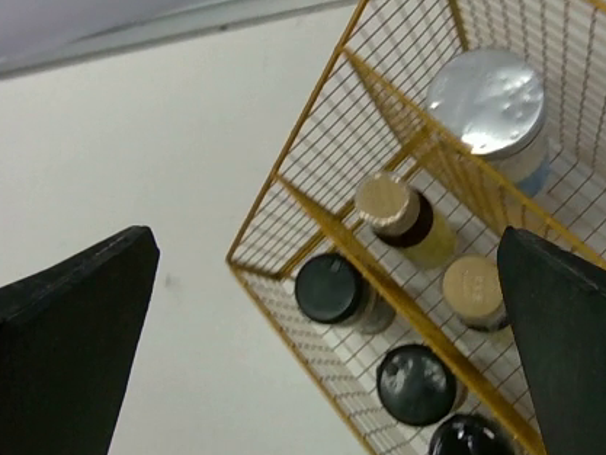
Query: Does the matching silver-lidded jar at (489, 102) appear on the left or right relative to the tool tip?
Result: right
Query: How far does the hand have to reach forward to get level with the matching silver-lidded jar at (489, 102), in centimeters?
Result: It's 12.0 centimeters.
